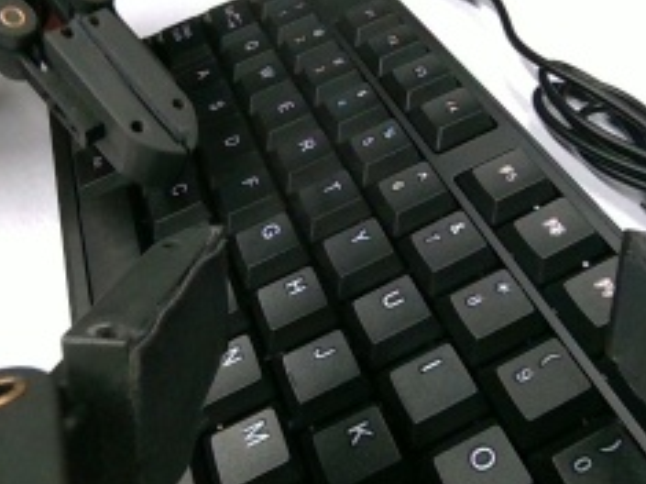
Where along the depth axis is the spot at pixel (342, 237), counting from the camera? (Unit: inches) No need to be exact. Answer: Roughly 6 inches.
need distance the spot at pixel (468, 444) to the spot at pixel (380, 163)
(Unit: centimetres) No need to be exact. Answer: Best guess: 8 centimetres.
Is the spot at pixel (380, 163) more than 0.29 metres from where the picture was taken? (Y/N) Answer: N
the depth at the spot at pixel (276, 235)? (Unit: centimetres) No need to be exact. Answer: Depth: 15 centimetres.
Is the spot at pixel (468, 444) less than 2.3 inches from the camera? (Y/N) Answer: N
